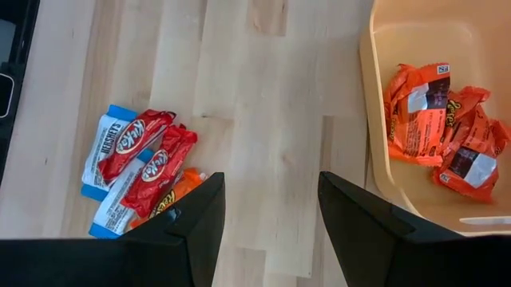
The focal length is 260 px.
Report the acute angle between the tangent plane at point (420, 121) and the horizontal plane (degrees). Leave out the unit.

19

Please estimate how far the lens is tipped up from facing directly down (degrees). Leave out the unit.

7

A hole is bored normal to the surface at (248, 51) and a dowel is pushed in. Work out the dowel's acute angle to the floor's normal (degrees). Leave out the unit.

0

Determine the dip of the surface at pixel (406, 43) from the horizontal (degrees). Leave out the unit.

1

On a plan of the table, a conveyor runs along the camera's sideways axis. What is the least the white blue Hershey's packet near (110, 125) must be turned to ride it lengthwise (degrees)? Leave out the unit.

73

